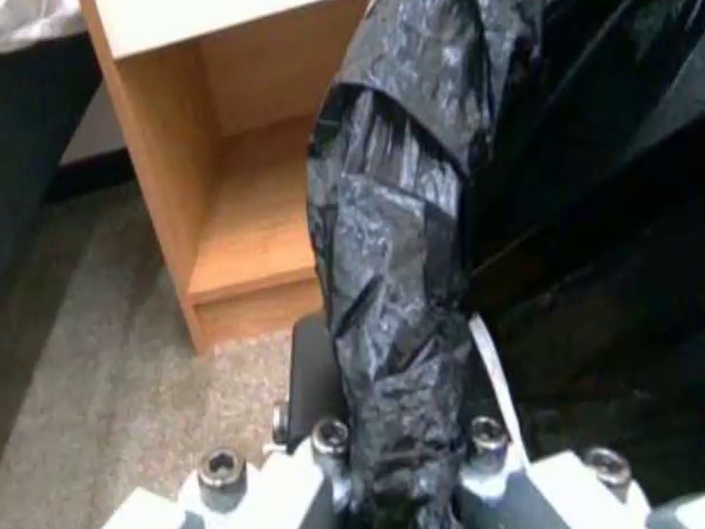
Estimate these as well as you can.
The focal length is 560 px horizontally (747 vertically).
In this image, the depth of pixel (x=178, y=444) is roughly 22.7in.
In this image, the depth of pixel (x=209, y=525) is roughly 3.4in.
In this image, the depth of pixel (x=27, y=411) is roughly 25.3in.
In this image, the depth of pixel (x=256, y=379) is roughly 24.3in.
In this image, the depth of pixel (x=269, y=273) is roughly 24.6in.
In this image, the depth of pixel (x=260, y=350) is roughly 25.4in.
